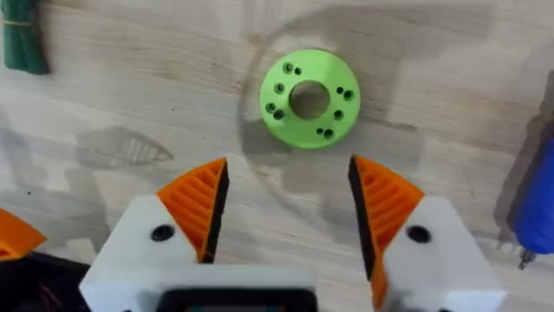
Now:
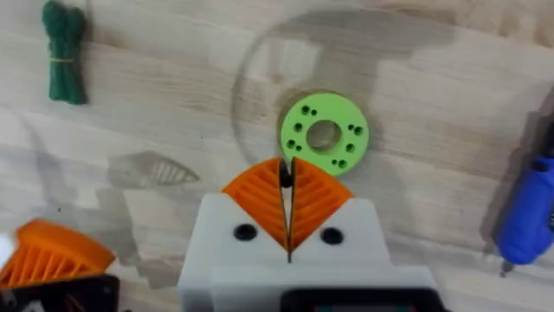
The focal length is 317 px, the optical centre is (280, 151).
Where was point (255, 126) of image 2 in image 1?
[232, 96]
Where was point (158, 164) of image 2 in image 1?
[129, 141]
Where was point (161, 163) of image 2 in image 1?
[131, 140]
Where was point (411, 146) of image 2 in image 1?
[410, 115]
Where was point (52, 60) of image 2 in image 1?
[5, 23]
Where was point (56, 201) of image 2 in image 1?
[25, 184]
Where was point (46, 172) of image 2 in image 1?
[12, 152]
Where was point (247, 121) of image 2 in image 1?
[222, 90]
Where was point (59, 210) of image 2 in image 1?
[29, 193]
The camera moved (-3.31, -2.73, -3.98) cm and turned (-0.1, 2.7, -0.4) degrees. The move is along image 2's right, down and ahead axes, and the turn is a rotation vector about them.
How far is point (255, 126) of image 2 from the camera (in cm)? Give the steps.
In image 1: (232, 96)
Lens distortion: small
With the camera's turn undone = (232, 96) rotated by (0.1, -2.7, 0.4) degrees = (217, 95)
Parallax in x = 217 − 255 = -38 px
Pixels from centre = 217 − 280 = -63 px
Depth = (focal length × move right − pixels from centre × move ahead) ÷ parallax = (317 × (-3.31) − (-63) × (-3.98)) ÷ (-38) = (-1049.27 − 250.74) ÷ (-38) = -1300.01 ÷ (-38) = 34.2 cm
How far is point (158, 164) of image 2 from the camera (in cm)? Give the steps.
In image 1: (129, 141)
Lens distortion: small
With the camera's turn undone = (129, 141) rotated by (0.1, -2.7, 0.4) degrees = (110, 139)
Parallax in x = 110 − 158 = -48 px
Pixels from centre = 110 − 280 = -170 px
Depth = (focal length × move right − pixels from centre × move ahead) ÷ parallax = (317 × (-3.31) − (-170) × (-3.98)) ÷ (-48) = (-1049.27 − 676.6) ÷ (-48) = -1725.87 ÷ (-48) = 36.0 cm
